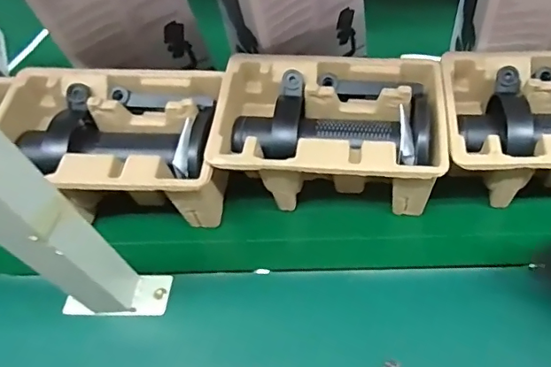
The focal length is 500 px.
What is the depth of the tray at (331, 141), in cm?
53.0
